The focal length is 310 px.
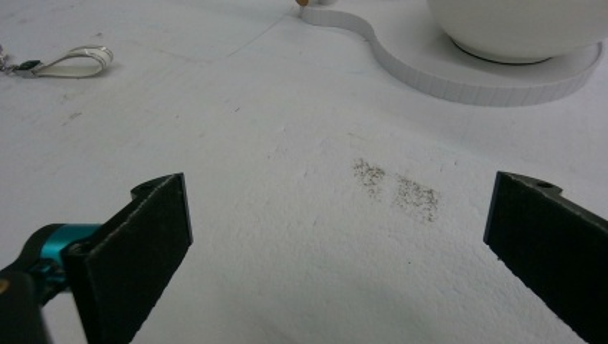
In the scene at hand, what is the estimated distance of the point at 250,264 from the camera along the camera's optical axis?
14.8cm

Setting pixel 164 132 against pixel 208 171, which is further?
pixel 164 132

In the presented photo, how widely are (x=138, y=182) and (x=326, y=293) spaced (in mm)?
129

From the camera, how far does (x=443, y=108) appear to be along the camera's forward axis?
212 mm

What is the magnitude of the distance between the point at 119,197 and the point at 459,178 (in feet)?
0.638

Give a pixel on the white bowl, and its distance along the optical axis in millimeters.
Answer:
[519, 22], 178 millimeters

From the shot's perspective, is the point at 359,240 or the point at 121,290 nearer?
the point at 121,290

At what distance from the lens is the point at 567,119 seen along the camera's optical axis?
0.642 ft

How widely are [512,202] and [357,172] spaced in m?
0.099

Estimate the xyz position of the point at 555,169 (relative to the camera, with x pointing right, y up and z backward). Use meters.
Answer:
(0.140, 0.001, -0.172)

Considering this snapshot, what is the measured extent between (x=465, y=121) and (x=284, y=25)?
0.659 feet

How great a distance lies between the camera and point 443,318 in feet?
0.417

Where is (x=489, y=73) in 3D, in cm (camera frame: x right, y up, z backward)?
(12.8, 6.7, -21.3)

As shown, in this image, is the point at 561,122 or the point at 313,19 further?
the point at 313,19

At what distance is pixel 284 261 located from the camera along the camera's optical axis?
0.487ft

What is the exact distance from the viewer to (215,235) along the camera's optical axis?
16.0cm

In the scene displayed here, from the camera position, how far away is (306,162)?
18.8 cm

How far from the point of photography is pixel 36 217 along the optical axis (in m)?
0.176
